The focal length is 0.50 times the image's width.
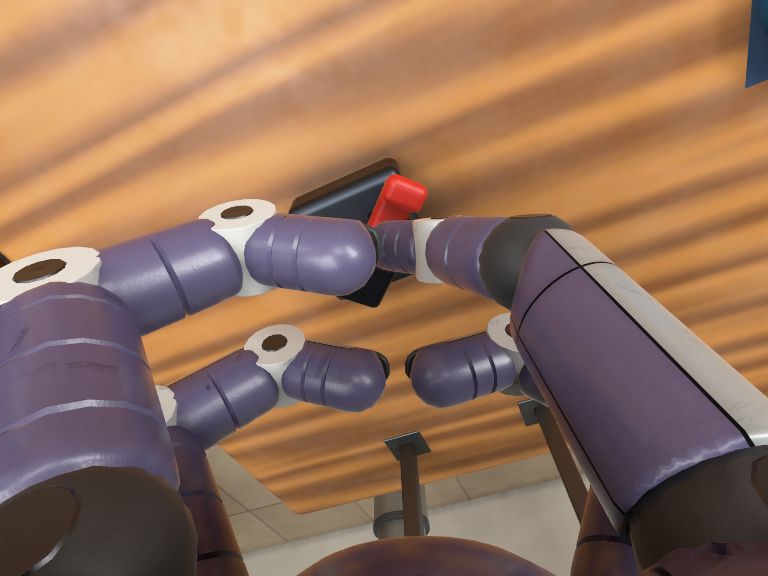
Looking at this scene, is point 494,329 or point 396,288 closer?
point 494,329

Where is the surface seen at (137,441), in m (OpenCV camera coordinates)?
(-0.041, 0.025, 0.065)

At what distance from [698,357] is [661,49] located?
291mm

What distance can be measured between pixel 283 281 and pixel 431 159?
0.683ft

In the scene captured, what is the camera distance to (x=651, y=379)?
2.49 inches

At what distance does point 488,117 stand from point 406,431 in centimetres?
36.4

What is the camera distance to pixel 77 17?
0.805 ft

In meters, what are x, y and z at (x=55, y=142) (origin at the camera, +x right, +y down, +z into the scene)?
(-0.239, -0.106, 0.287)

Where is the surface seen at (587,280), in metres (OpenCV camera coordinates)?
(0.044, -0.002, 0.085)

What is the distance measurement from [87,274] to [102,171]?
0.255 meters

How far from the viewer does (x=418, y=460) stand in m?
0.519

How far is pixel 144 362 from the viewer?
0.090 metres

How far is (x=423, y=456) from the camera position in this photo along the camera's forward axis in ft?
1.688

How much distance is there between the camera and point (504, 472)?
1.935 metres

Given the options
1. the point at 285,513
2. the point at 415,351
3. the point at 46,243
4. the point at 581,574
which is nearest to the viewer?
the point at 581,574

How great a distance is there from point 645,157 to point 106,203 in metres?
0.422

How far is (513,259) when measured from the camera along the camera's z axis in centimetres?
10.9

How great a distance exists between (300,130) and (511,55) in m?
0.152

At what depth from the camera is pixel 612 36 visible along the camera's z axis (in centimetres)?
25.6

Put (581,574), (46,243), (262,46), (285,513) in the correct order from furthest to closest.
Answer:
(285,513) → (46,243) → (262,46) → (581,574)

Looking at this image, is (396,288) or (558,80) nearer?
(558,80)

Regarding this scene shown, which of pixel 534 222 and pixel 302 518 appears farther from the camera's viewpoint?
pixel 302 518

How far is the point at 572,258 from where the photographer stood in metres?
0.092
